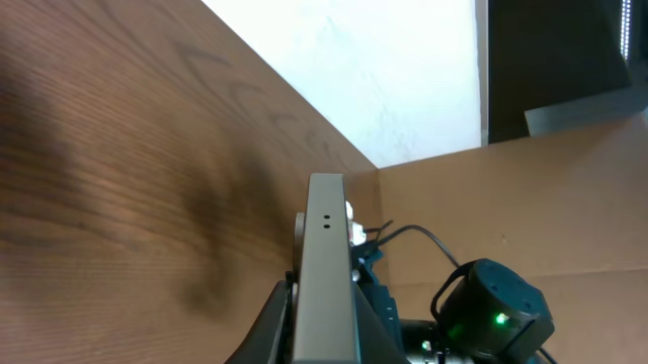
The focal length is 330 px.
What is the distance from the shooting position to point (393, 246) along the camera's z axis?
1.11 m

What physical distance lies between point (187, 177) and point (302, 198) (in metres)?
0.28

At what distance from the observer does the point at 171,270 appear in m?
0.34

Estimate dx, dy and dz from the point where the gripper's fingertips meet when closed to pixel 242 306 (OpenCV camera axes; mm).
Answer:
(-110, 130, 335)

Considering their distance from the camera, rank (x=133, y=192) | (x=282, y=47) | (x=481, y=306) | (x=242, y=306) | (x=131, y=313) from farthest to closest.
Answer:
1. (x=282, y=47)
2. (x=242, y=306)
3. (x=133, y=192)
4. (x=131, y=313)
5. (x=481, y=306)

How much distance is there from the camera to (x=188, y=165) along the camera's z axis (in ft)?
1.27

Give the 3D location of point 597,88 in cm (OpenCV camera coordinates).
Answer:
(76.3, -26.4, 91.6)

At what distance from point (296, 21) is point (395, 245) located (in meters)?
0.81

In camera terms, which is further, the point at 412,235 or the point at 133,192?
the point at 412,235

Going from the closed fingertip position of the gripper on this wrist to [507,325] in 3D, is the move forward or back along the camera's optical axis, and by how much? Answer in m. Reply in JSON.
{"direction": "forward", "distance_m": 0.149}

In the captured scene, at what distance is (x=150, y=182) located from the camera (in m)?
0.34

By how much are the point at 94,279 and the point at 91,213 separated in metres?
0.06

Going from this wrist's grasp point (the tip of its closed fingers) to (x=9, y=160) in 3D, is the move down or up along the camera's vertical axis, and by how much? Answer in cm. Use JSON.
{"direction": "up", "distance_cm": 4.9}

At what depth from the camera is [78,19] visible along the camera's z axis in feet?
0.97

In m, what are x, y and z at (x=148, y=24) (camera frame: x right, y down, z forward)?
(-0.203, -0.179, 0.370)

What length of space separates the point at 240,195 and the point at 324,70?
1.059 feet

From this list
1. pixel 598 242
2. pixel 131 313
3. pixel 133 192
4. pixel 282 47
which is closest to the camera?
pixel 131 313

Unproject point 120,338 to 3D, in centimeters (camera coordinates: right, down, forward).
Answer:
(-17.9, 13.6, 28.3)

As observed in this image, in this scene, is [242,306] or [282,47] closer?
[242,306]

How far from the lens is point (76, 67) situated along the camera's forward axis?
28.9cm

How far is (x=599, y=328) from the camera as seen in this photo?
0.85 m

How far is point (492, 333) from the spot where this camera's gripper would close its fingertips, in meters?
0.22

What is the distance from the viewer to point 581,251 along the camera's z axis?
2.938 ft

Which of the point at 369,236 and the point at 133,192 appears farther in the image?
the point at 369,236

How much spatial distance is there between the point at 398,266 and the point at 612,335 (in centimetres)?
56.8

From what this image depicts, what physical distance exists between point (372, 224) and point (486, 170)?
1.325 feet

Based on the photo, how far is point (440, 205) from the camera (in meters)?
1.08
